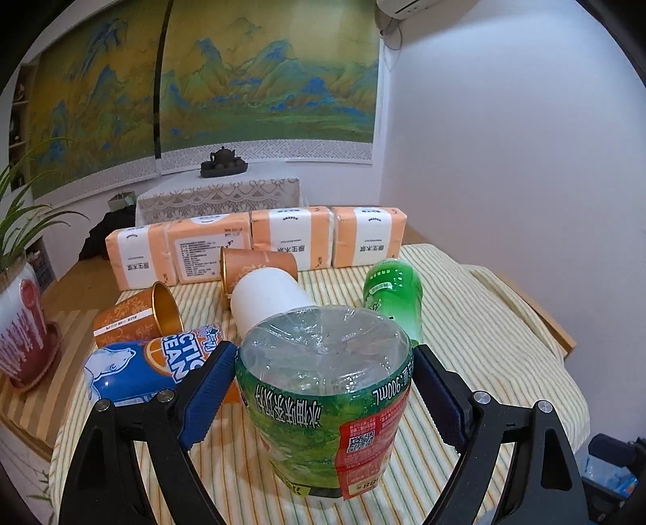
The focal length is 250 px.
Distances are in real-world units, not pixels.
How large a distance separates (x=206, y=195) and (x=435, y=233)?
1.14 meters

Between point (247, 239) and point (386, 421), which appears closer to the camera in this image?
point (386, 421)

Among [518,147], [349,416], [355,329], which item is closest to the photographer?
[349,416]

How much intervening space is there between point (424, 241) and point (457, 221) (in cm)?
26.3

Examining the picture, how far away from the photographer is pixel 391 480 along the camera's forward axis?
0.417 ft

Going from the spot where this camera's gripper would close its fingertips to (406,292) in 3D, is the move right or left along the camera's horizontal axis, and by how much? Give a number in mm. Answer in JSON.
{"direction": "right", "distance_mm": 78}

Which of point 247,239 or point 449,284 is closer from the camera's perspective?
point 247,239

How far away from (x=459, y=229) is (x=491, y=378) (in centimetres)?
103.4

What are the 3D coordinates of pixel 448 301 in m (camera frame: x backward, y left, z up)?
(-0.313, -0.172, -0.036)

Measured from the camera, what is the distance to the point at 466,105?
0.81 m

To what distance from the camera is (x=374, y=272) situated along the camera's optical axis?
264mm

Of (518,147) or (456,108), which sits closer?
(518,147)

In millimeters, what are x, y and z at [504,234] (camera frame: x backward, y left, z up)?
(-793, -715, 164)

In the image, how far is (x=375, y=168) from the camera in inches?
66.92

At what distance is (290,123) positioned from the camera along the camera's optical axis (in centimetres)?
140.2

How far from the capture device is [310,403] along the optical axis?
2.95 inches

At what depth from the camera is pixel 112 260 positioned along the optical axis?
26.3 centimetres

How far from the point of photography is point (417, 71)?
3.404 feet

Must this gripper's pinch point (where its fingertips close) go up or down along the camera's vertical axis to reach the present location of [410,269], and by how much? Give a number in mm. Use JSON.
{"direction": "up", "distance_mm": 41}

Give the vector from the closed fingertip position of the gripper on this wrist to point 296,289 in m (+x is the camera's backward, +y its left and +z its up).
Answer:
(-0.086, 0.024, 0.022)

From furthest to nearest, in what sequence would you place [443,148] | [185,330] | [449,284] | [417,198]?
[417,198] → [443,148] → [449,284] → [185,330]

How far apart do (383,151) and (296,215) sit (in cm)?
162.6

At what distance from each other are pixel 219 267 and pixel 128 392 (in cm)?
22.1

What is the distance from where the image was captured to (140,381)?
0.401ft

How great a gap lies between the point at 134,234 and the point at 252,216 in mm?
173

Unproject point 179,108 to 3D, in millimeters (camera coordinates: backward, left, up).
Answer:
(-1131, 943, 1080)

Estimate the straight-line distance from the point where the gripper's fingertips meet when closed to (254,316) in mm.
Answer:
69
